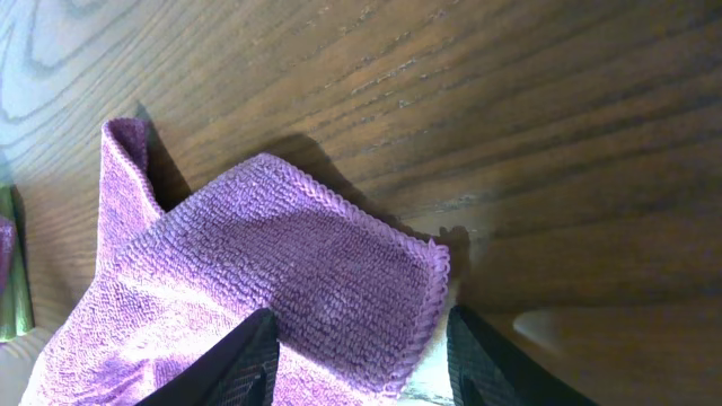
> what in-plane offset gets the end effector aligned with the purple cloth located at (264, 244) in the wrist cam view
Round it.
Move the gripper 3 centimetres left and 2 centimetres up.
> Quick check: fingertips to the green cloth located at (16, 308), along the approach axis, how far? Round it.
20 centimetres ahead.
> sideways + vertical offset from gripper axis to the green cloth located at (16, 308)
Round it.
Aligning the claw with the green cloth located at (16, 308) in the gripper frame takes 33 centimetres left and 17 centimetres down.
